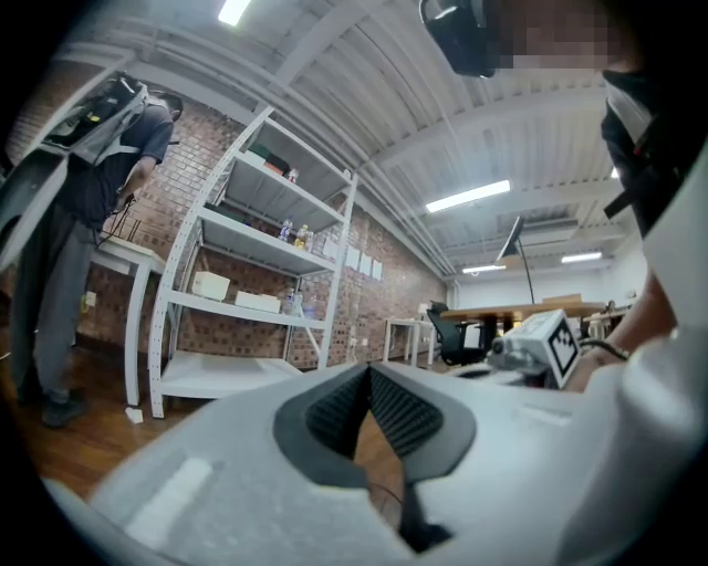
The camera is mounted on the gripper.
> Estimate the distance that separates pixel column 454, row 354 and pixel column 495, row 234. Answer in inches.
130.0 in
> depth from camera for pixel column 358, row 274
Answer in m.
2.141 m
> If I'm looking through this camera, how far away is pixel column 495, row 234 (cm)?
307.6 cm
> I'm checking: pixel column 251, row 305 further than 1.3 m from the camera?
No
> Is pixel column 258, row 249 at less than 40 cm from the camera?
No
